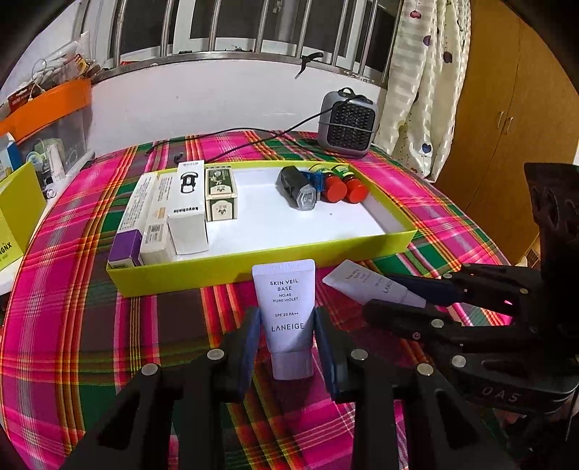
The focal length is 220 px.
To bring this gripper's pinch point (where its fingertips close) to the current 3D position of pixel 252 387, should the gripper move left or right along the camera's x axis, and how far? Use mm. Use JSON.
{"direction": "left", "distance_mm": 21}

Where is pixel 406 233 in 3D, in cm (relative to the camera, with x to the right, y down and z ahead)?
(11.8, -2.0, 19.6)

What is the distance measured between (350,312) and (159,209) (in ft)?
0.593

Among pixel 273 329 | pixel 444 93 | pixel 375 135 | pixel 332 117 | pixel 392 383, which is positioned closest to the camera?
pixel 392 383

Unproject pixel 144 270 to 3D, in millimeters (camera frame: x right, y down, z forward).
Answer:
(-97, 11, 128)

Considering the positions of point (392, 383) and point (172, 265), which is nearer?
point (392, 383)

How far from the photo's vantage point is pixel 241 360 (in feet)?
0.259

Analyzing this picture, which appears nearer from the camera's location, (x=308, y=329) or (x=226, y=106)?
(x=308, y=329)

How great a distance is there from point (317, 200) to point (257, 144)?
23.3cm

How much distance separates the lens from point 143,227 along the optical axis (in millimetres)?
150

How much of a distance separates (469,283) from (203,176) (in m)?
0.242

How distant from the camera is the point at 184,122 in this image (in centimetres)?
51.9

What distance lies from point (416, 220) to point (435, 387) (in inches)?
11.07

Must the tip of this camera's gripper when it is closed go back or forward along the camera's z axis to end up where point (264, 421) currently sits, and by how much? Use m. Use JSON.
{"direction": "back", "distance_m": 0.027}

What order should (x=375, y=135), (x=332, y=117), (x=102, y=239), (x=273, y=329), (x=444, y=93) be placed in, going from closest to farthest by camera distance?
(x=273, y=329)
(x=102, y=239)
(x=332, y=117)
(x=444, y=93)
(x=375, y=135)

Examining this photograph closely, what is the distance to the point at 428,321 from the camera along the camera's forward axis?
0.098m

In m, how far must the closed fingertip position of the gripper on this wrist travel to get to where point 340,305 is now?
0.057

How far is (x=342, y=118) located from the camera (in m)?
0.368

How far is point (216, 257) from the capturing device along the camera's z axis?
143 millimetres

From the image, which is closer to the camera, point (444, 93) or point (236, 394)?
point (236, 394)

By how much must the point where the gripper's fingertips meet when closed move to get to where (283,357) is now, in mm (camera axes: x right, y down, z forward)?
(-2, 25, -13)

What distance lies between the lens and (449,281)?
0.120m

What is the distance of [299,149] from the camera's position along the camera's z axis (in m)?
0.408

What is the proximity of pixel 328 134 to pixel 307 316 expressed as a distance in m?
0.390

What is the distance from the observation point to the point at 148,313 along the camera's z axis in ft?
0.454

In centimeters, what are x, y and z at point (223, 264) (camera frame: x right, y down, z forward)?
(-4.4, 0.8, 14.9)

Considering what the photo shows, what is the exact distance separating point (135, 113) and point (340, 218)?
63.0 centimetres
